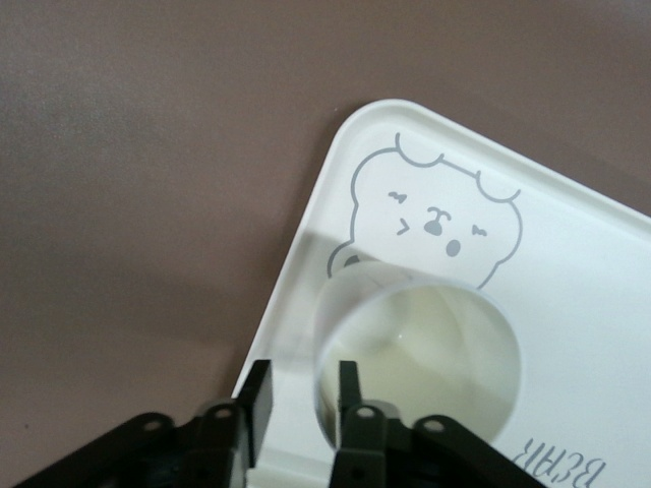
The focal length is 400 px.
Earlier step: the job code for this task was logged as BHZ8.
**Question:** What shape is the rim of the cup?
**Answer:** Round

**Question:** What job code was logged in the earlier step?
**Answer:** BHZ8

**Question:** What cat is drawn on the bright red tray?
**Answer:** The tray is white, not red, and the drawing looks like a bear rather than a cat.

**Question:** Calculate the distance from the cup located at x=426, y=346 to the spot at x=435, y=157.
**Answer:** Somewhere around 9.9 centimetres.

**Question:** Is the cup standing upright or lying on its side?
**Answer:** Standing upright

